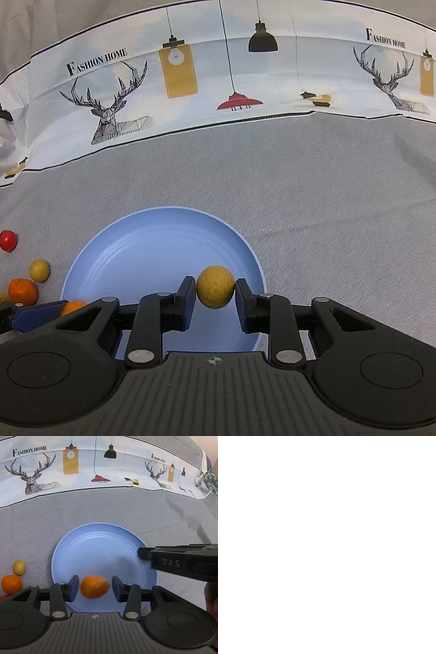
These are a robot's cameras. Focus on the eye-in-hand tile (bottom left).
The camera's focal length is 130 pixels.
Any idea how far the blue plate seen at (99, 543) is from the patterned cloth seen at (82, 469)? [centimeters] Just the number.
35.2
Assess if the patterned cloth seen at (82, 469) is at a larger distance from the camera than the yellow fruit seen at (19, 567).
yes
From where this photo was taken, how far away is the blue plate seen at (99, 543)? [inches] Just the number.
10.5
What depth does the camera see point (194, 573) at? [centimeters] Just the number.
7.7
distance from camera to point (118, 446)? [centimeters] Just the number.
41.8
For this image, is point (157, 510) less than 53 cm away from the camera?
yes
